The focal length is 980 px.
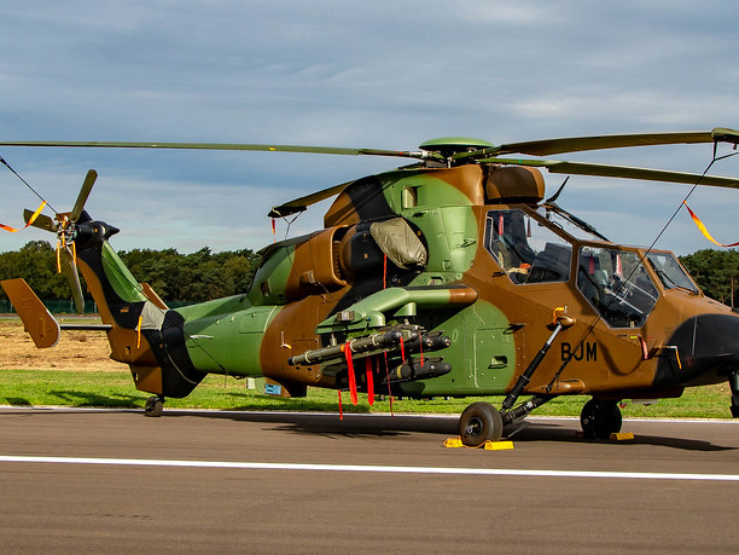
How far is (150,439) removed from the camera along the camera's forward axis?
46.8 ft

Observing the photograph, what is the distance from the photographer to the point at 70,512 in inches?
329

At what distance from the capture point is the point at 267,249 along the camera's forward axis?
17193 mm

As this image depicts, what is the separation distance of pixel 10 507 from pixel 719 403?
55.2ft

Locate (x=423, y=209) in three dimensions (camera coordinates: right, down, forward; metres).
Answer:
(0.80, -1.01, 14.53)

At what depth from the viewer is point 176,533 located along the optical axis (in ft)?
24.2

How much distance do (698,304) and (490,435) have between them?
3.20 metres

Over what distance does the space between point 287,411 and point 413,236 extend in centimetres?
674

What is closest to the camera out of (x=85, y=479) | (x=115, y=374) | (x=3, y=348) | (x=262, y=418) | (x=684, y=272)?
(x=85, y=479)

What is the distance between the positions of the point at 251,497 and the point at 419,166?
717cm

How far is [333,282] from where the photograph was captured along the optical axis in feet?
50.6

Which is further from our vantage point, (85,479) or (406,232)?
(406,232)

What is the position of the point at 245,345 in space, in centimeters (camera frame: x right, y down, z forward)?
(-212, 116, 1694)

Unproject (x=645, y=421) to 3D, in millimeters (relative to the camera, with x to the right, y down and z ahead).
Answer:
(4985, 2599, 17388)

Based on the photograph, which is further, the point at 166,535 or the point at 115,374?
the point at 115,374

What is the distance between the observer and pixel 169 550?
6.84 m

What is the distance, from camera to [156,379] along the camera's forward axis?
19092 millimetres

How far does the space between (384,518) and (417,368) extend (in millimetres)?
6051

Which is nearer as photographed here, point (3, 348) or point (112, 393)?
point (112, 393)

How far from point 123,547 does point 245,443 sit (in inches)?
268

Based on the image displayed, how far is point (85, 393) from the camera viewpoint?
2403 cm

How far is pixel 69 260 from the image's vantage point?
18037mm

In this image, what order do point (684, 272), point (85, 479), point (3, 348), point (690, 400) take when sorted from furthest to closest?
point (3, 348) → point (690, 400) → point (684, 272) → point (85, 479)
